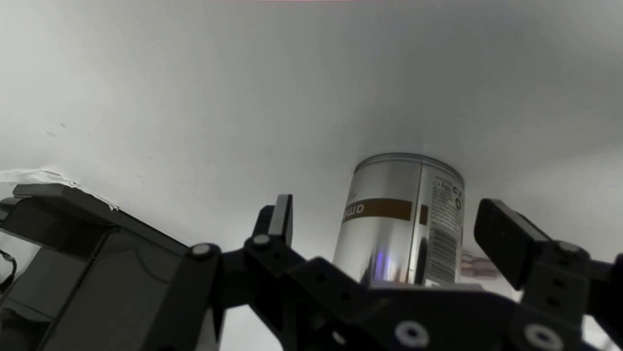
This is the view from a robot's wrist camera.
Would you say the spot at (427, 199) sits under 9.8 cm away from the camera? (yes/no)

no

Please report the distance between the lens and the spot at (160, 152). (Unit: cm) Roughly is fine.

About 30 cm from the camera.

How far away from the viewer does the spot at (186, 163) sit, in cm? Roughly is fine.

Roughly 30 cm from the viewpoint.

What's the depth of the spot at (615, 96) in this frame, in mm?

Looks like 132 mm.

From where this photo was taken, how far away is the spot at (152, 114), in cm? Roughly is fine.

24 cm or so.

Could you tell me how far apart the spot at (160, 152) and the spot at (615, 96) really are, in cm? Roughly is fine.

Best guess: 30 cm.

